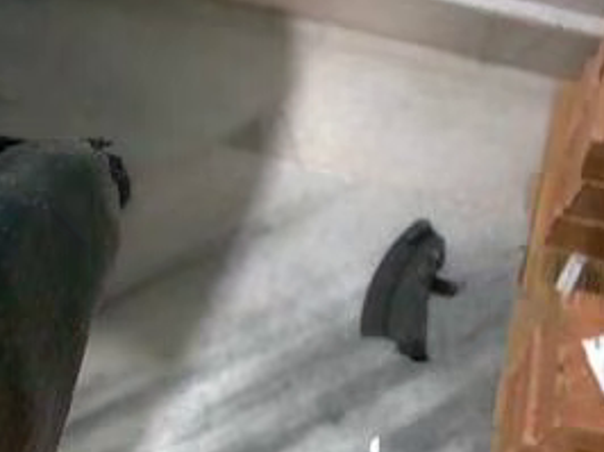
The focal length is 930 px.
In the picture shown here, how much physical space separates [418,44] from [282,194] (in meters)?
0.209

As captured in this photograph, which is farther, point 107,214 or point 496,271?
point 496,271

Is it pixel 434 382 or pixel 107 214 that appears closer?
pixel 107 214

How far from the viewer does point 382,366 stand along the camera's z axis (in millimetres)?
804

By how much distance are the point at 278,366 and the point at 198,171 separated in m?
0.199

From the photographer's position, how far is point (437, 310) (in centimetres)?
82.0

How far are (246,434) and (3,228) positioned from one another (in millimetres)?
729

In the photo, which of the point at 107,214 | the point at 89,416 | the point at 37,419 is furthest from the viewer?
the point at 89,416

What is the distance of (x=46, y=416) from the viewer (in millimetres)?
86

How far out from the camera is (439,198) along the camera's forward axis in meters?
0.858

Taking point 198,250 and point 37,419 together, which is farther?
point 198,250

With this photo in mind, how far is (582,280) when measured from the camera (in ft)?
2.581

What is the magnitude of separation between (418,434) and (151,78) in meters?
0.421

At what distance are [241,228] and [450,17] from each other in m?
0.282

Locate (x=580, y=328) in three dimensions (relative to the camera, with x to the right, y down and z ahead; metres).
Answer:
(0.181, 0.066, 0.600)

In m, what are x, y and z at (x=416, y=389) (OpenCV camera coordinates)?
(0.098, 0.136, 0.794)

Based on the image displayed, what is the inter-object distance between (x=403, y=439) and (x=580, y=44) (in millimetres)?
393

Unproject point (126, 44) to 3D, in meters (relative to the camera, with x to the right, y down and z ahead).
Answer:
(-0.175, -0.183, 0.926)

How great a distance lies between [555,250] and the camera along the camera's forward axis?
803mm

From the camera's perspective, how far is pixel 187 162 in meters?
0.878

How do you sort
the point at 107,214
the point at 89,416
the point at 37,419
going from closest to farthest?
the point at 37,419 < the point at 107,214 < the point at 89,416

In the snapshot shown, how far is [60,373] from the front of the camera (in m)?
0.089

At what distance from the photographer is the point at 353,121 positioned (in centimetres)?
89.1
